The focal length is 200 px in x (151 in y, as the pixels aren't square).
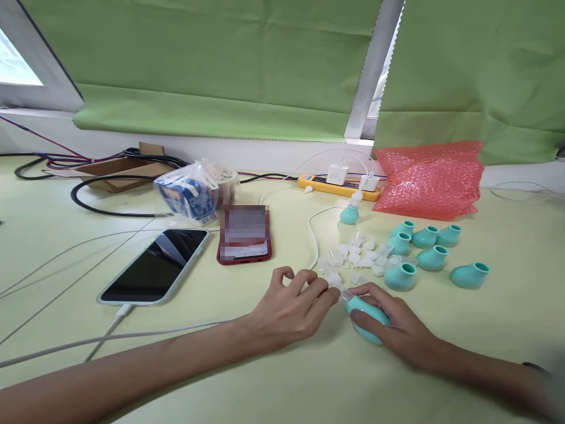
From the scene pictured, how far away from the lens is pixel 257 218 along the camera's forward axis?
39.3 centimetres

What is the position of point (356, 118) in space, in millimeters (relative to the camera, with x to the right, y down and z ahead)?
(205, -345, 517)

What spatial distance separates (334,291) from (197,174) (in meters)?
0.297

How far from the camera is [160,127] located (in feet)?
1.853

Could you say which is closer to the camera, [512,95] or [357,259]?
[357,259]

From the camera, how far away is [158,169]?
516 millimetres

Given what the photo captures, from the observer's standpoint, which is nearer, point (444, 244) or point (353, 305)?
point (353, 305)

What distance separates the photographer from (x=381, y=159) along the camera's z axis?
0.487 m

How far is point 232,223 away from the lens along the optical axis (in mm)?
392

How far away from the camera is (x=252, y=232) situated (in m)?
0.383

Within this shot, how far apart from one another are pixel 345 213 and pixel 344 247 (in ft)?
0.316

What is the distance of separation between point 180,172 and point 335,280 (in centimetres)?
32.3

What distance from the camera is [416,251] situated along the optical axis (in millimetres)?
319

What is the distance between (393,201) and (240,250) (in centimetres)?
34.5

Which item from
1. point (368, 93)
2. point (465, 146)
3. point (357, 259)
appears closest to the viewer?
point (357, 259)

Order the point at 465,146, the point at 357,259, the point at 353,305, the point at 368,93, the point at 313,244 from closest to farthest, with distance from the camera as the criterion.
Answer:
the point at 353,305 < the point at 357,259 < the point at 313,244 < the point at 465,146 < the point at 368,93

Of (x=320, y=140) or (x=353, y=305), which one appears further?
(x=320, y=140)

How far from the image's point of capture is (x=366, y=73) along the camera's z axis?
440mm

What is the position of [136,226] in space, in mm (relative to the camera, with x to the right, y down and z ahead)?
(-257, 33, 398)

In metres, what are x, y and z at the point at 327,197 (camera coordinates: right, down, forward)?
(0.117, -0.048, 0.489)

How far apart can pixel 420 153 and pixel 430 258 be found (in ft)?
1.176

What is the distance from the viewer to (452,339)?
7.90 inches

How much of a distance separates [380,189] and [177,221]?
45.4 cm
